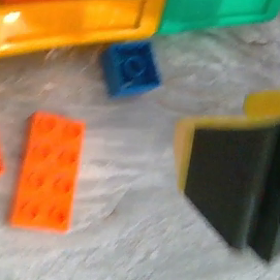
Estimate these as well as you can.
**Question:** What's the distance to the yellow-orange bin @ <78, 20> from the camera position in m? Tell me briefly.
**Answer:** From the viewpoint of this photo, the yellow-orange bin @ <78, 20> is 0.239 metres away.

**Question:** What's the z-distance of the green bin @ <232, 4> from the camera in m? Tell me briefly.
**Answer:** Looking through the camera, the green bin @ <232, 4> is about 0.297 metres away.

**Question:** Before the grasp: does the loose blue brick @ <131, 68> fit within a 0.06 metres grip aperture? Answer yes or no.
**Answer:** Yes

